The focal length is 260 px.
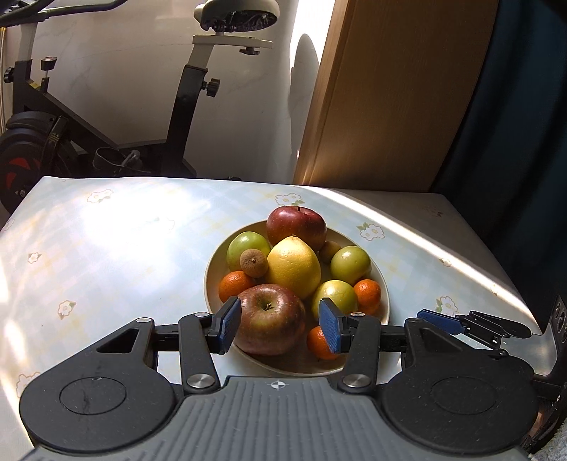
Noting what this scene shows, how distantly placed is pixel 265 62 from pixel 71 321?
0.959 metres

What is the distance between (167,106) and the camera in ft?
2.736

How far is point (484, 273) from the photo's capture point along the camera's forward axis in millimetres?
364

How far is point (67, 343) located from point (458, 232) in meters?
0.635

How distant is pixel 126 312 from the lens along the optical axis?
0.227 meters

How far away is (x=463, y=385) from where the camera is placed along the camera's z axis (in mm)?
49

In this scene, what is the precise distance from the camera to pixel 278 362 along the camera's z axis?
8.35 inches

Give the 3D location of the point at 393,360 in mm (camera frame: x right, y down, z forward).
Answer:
(118, 127, 239)

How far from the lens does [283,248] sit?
0.247 meters

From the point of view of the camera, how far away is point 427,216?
453mm

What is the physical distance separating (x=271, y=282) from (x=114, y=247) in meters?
0.205

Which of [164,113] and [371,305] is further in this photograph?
[164,113]

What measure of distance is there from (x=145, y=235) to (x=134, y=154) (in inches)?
12.76

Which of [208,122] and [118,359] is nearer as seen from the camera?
[118,359]

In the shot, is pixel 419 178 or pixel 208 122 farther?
pixel 208 122

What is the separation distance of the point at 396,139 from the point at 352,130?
0.319ft

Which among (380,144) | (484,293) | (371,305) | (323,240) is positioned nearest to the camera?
(371,305)

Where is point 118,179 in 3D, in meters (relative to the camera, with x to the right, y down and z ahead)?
(-0.290, -0.107, 0.390)

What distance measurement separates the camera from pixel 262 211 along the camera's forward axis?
377mm

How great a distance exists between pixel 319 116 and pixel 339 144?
6.6 cm

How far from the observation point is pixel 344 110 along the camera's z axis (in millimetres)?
390

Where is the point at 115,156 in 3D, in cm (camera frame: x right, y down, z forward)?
(-40.3, -20.0, 51.8)

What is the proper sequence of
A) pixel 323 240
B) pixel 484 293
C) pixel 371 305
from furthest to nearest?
1. pixel 484 293
2. pixel 323 240
3. pixel 371 305
